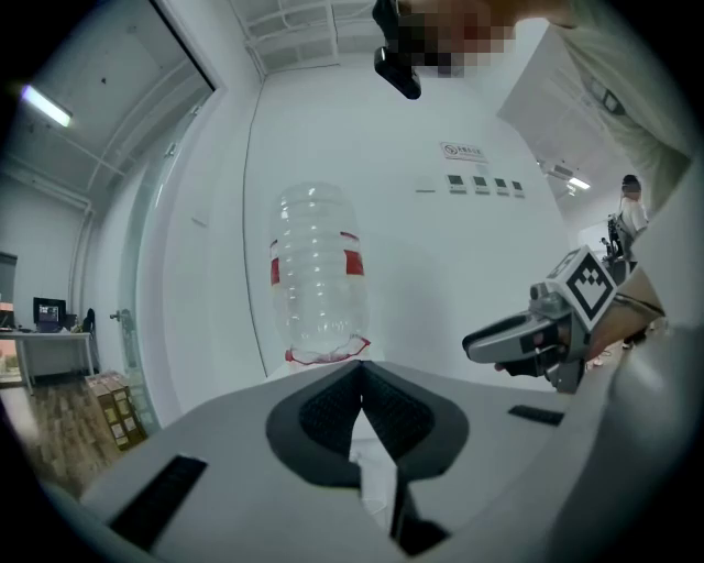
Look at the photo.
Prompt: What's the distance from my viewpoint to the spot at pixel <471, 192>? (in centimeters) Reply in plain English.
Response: The spot at pixel <471, 192> appears at a camera distance of 59.7 centimetres.

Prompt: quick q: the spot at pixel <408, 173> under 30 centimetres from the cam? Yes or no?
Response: No.

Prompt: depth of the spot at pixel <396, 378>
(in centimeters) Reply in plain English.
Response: Seen from the camera, the spot at pixel <396, 378> lies at a depth of 8.1 centimetres.

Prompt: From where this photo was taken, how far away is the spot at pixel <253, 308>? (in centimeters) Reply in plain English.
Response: The camera sees the spot at pixel <253, 308> at a depth of 57.4 centimetres.

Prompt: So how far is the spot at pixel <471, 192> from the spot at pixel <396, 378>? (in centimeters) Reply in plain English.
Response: The distance from the spot at pixel <471, 192> to the spot at pixel <396, 378> is 83.8 centimetres.

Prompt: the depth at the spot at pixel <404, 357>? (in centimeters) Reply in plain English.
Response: The distance between the camera and the spot at pixel <404, 357> comes out to 54.3 centimetres.

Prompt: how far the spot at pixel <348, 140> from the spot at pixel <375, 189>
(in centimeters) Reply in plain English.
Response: Measured in 3D, the distance from the spot at pixel <348, 140> to the spot at pixel <375, 189> is 32.5 centimetres.

